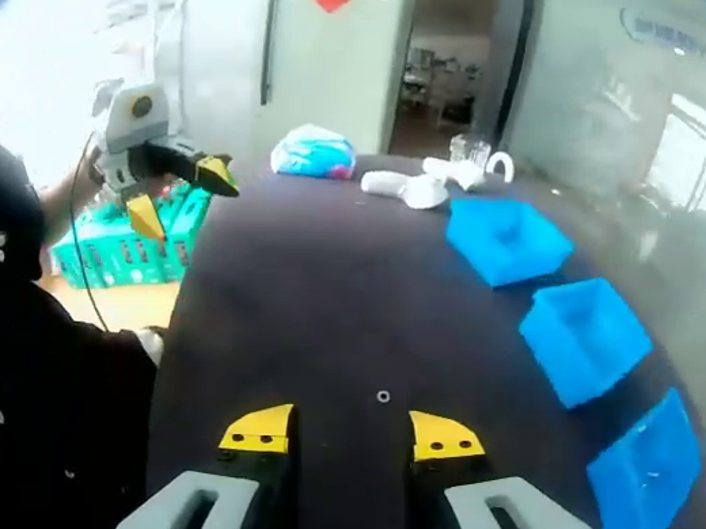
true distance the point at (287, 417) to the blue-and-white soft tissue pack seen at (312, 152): 44.5 centimeters.
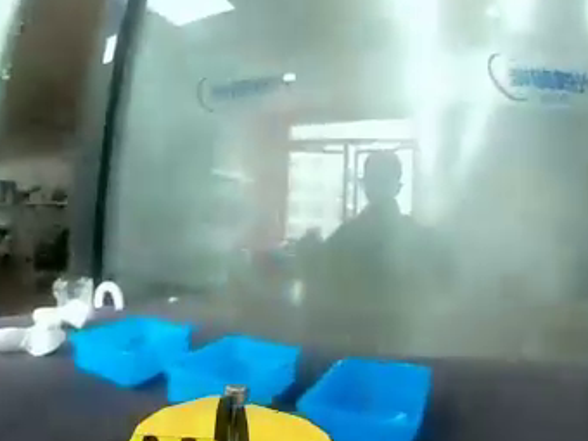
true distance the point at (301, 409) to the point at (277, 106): 59.8 centimeters.
